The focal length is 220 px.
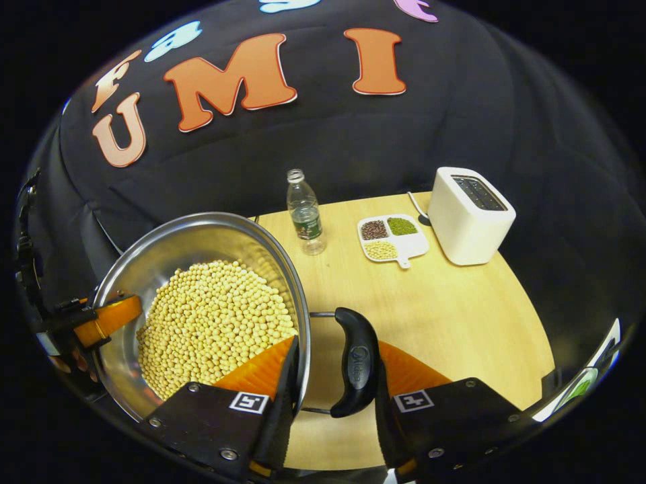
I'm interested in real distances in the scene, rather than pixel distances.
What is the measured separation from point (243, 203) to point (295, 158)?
0.205m

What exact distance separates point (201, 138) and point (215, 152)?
5.9cm

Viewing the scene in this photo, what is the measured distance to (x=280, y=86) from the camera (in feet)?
1.151

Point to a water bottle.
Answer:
(303,212)

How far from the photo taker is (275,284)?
0.584 feet

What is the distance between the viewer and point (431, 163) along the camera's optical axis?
0.533 m

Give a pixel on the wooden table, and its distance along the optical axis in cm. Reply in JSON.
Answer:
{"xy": [455, 323], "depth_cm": 26.8}

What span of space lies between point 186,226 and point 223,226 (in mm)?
44

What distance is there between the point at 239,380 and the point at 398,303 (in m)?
0.287

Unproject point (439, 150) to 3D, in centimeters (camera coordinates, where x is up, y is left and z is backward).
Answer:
(30.0, -33.0, -50.2)

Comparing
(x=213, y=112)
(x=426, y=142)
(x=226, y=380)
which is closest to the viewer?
(x=226, y=380)

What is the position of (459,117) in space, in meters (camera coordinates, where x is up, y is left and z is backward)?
(0.400, -0.376, -0.412)

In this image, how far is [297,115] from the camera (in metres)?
0.421

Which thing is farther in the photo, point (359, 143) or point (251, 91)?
point (359, 143)

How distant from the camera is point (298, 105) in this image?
1.303ft

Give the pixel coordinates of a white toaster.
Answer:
(472, 215)

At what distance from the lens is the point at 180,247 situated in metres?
0.192

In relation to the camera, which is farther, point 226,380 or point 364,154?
point 364,154

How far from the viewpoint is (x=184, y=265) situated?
8.10 inches

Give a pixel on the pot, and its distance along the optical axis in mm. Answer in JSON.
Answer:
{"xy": [192, 242], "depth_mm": 192}

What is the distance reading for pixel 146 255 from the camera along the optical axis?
0.174m
